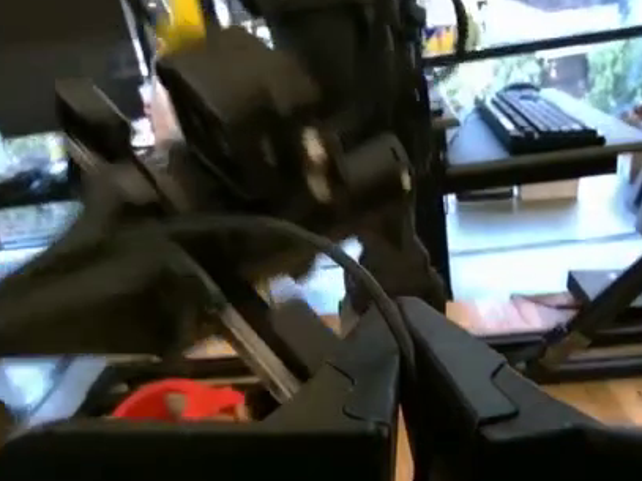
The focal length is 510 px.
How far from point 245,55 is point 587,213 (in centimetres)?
289.8

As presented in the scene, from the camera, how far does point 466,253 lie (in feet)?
8.219

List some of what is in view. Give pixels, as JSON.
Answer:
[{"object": "strand", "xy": [399, 341]}]

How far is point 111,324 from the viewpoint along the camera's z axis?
177 millimetres

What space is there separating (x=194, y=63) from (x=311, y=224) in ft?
0.249

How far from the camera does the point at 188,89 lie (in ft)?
0.547

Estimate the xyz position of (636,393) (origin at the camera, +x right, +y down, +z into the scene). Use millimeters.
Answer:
(311, 151, 490)

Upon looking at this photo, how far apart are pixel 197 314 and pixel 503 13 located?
3.216 meters

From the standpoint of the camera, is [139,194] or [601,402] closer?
[139,194]

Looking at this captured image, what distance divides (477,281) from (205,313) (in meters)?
2.189

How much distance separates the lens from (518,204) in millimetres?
2946

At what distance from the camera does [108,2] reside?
302.2 centimetres

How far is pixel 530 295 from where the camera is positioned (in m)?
0.664

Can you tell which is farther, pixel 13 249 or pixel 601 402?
pixel 13 249

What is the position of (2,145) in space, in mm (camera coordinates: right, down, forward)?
(-1529, -455, 2481)

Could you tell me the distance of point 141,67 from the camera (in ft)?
10.238

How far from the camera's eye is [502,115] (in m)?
0.981
